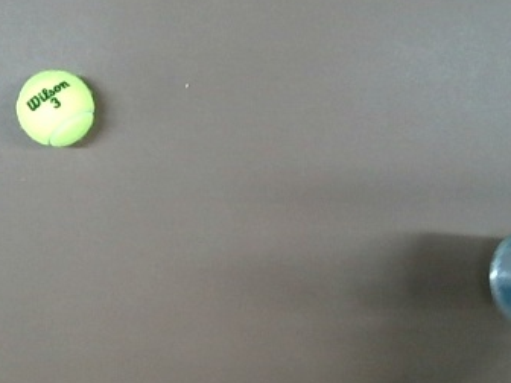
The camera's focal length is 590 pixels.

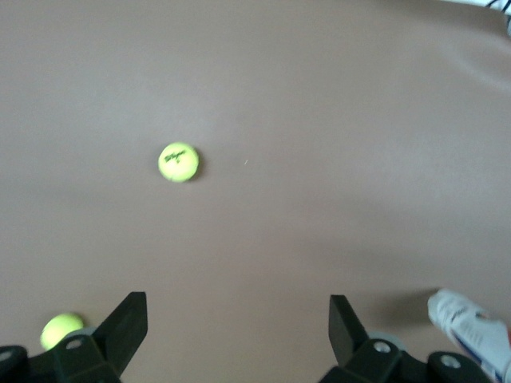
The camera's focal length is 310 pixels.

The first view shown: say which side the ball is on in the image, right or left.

left

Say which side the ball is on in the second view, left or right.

left

